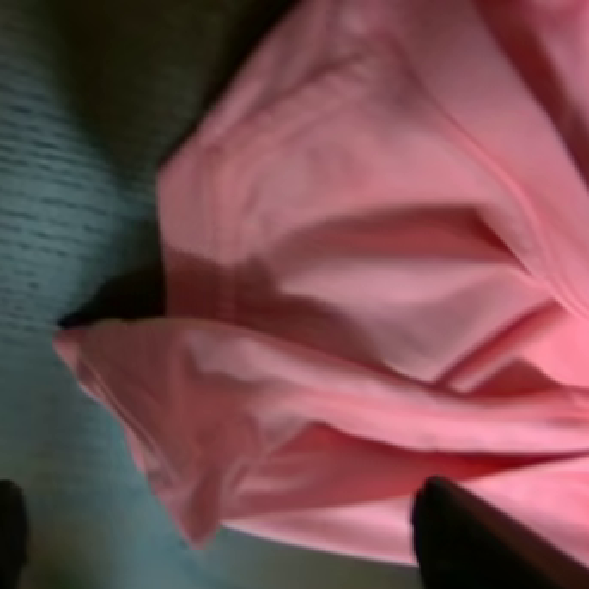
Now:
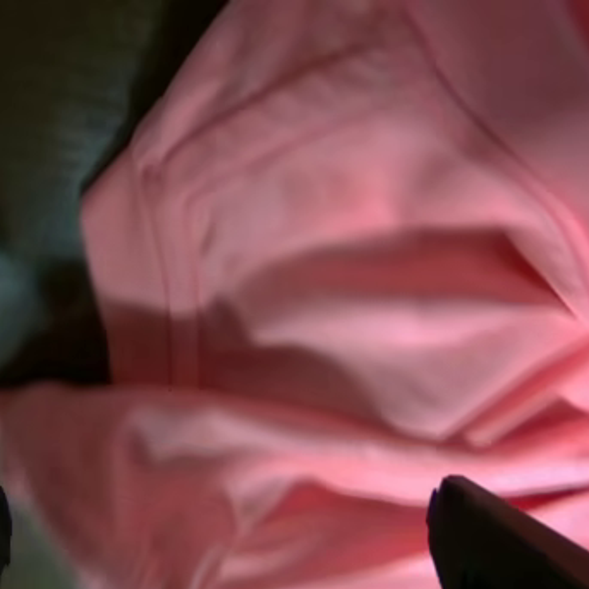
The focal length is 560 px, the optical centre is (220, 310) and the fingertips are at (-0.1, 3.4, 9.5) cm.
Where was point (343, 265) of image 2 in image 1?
[349, 230]
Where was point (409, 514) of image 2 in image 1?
[403, 454]
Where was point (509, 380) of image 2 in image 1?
[484, 334]
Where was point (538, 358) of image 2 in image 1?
[508, 316]
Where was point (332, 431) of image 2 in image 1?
[341, 369]
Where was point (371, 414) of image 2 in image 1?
[372, 359]
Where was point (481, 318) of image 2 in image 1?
[460, 280]
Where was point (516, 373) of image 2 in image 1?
[489, 329]
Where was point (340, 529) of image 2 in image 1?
[346, 465]
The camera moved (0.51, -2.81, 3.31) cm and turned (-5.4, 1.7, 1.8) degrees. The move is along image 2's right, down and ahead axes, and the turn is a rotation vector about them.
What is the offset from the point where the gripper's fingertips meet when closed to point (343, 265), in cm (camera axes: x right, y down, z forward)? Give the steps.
In image 1: (349, 230)
Lens distortion: small
With the camera's turn undone = (349, 230) rotated by (5.4, -1.7, -1.8) degrees = (330, 172)
Shift in y = 172 - 265 = -93 px
Pixels from centre = 172 - 310 = -138 px
Depth = (focal length · move down - pixels from centre · move ahead) / shift = (560 · (-2.81) - (-138) · 3.31) / (-93) = (-1573.6 - (-456.78)) / (-93) = -1116.82 / (-93) = 12.0 cm
Right of the camera = (x - centre x) · depth / focal length = (343 - 220) · 12.0 / 560 = 2.6 cm
Down from the camera = (y - centre y) · depth / focal length = (265 - 310) · 12.0 / 560 = -1.0 cm
Offset = (right, down, depth) - fingertips = (2.6, -1.0, 12.0) - (-0.1, 3.4, 9.5) = (2.7, -4.4, 2.5) cm
Would the fingertips close on that exact spot? no
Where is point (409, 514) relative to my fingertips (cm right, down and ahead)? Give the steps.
In image 1: (403, 454)
Lens distortion: small
With the camera's turn undone = (403, 454) rotated by (5.4, -1.7, -1.8) degrees = (385, 393)
Shift in y = 393 - 514 = -121 px
Pixels from centre = 393 - 310 = 83 px
Depth = (focal length · move down - pixels from centre · move ahead) / shift = (560 · (-2.81) - 83 · 3.31) / (-121) = (-1573.6 - 274.73) / (-121) = -1848.33 / (-121) = 15.3 cm
Right of the camera = (x - centre x) · depth / focal length = (409 - 220) · 15.3 / 560 = 5.2 cm
Down from the camera = (y - centre y) · depth / focal length = (514 - 310) · 15.3 / 560 = 5.6 cm
Offset = (right, down, depth) - fingertips = (5.2, 5.6, 15.3) - (-0.1, 3.4, 9.5) = (5.3, 2.2, 5.8) cm
Would the fingertips close on that exact spot? no
